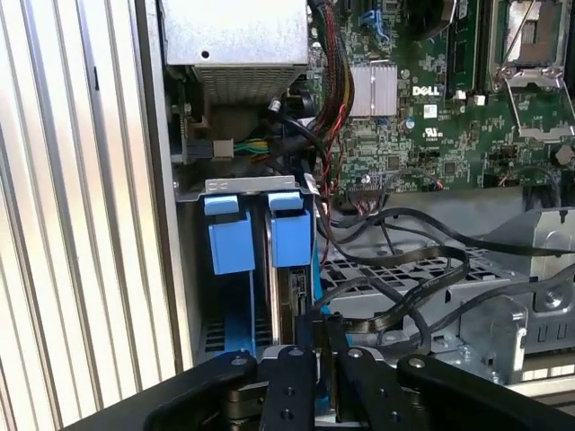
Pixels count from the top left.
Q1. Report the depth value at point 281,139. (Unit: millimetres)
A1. 255 mm

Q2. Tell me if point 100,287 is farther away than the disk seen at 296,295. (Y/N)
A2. Y

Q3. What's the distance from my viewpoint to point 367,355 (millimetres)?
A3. 107 mm

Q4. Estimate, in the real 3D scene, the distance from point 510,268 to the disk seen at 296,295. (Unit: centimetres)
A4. 21.0 cm

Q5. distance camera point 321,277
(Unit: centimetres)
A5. 29.4 cm

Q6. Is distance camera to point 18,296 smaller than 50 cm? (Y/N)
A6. Y

